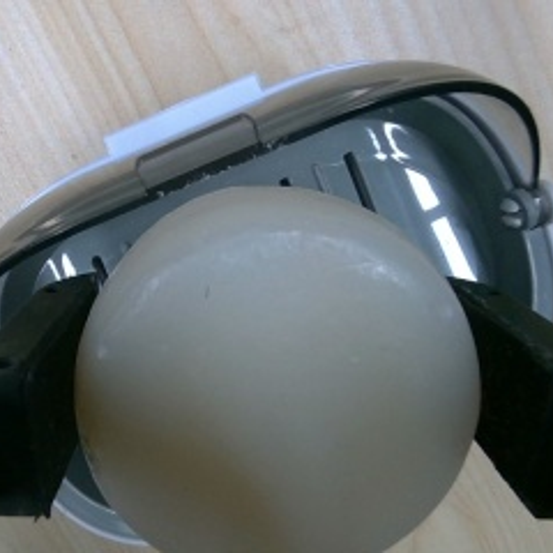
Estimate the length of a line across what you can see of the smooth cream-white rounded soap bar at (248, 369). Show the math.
Physical size: about 6.1 cm
Edges: (77, 369), (475, 369)
Size in the image = 475 - 77 = 398 px
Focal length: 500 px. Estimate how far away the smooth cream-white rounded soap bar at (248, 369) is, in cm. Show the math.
Depth = focal length * physical size / size in the image = 500 * 6.1 / 398 = 7.7 cm
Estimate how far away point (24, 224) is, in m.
0.142
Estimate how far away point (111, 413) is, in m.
0.076
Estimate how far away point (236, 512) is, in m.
0.078
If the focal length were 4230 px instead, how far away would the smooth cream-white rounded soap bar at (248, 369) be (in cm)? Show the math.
Depth = focal length * physical size / size in the image = 4230 * 6.1 / 398 = 64.8 cm
